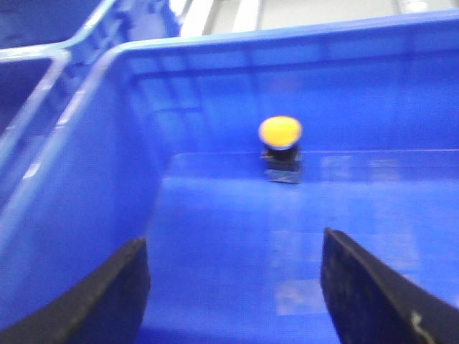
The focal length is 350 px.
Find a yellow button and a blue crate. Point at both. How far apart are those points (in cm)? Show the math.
Yellow button: pixel (280, 132), depth ~ 35.3 cm
Blue crate: pixel (150, 154), depth ~ 41.9 cm
Difference in the image plane ~ 14.5 cm
Depth difference = 41.9 - 35.3 = 6.6 cm
Total distance = sqrt(difference in the image plane**2 + depth difference**2) = sqrt(14.5**2 + 6.6**2) = 15.9 cm
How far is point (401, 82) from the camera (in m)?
0.332
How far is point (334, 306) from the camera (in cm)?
10.5
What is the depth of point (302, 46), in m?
0.320
